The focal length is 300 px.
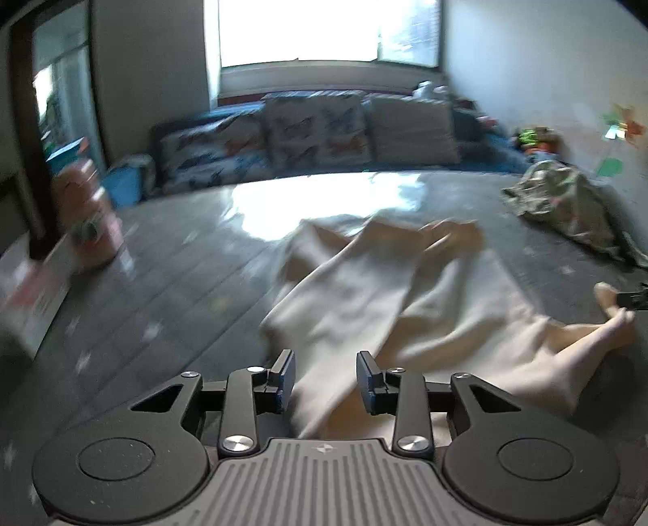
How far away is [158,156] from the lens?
1.435 m

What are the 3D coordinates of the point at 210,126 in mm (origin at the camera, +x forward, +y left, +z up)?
(1438, 657, 892)

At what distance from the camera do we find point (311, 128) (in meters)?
1.554

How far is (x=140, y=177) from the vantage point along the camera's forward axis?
1279 mm

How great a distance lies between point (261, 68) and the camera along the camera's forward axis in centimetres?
190.6

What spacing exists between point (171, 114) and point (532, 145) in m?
2.301

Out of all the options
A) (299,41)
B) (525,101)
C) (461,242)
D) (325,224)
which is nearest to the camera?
(461,242)

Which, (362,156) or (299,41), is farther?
(299,41)

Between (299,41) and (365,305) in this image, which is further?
(299,41)

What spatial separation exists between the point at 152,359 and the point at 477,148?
2275 mm

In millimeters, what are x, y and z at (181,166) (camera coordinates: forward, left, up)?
(1415, 795, 647)

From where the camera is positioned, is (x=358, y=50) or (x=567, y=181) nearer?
(x=567, y=181)

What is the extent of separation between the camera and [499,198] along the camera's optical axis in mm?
520

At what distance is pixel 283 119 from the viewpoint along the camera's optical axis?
151.5 cm

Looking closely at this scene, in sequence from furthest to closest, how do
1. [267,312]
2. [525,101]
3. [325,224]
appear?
1. [525,101]
2. [325,224]
3. [267,312]

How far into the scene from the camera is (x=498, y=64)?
155.6cm

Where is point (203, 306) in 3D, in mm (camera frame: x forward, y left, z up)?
(287, 125, -21)

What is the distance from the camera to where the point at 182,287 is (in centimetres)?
31.0

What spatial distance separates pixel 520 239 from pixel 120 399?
54.1 centimetres

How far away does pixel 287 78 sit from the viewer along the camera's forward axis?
1998 mm

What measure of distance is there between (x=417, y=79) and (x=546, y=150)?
4.667 feet

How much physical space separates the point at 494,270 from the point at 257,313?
0.910 ft

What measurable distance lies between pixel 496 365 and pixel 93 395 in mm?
349
